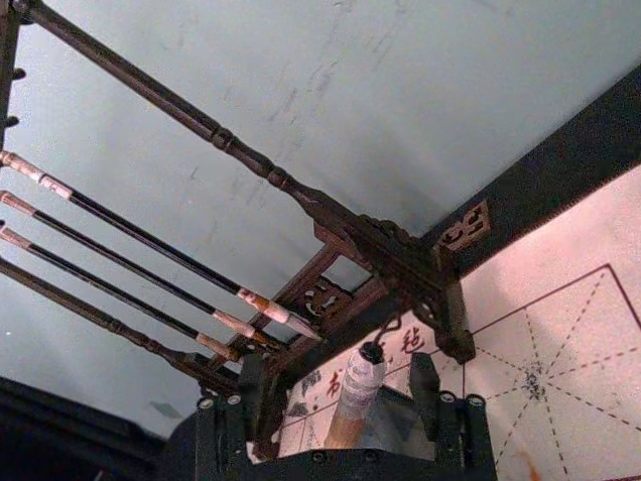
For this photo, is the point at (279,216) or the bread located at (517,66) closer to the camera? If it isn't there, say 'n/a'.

n/a

The point at (324,98) from the point at (378,117), distance (centimetres)? No need to be exact.

5 cm

I want to know how far the handle located at (357,397) is from the camera. [centimetres] No need to be exact. If it isn't there, say 'n/a'.

16 cm

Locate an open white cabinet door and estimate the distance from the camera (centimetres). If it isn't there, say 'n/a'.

n/a

Depth-wise, the point at (205,72) or the point at (195,182): which comes first?

The point at (205,72)

